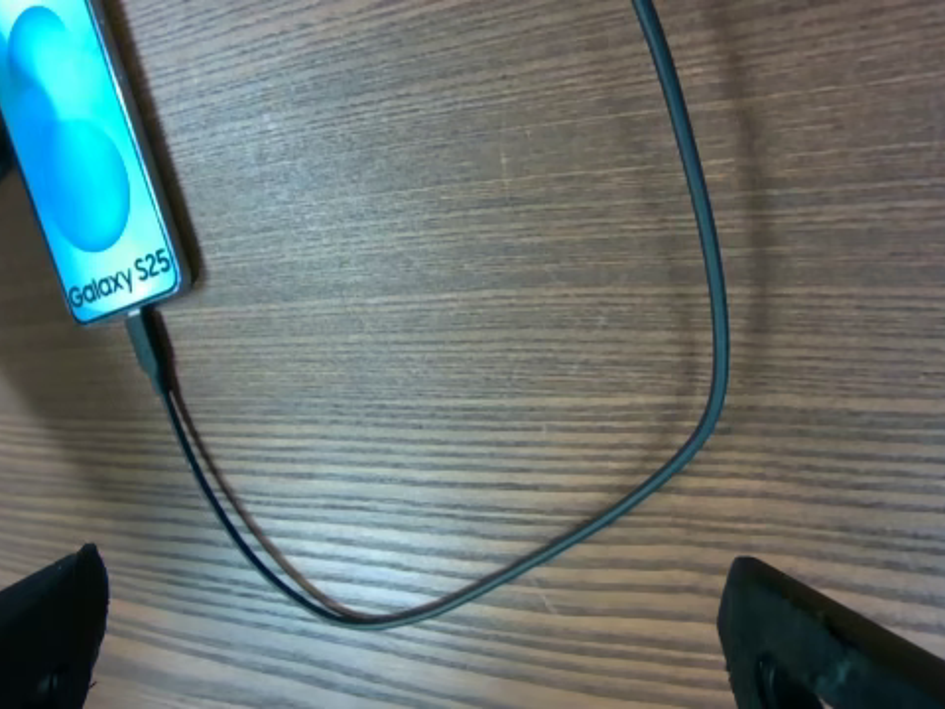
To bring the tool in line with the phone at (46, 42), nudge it left.
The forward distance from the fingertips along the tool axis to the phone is 195 millimeters.
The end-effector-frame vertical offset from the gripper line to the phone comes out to 79 millimeters up.
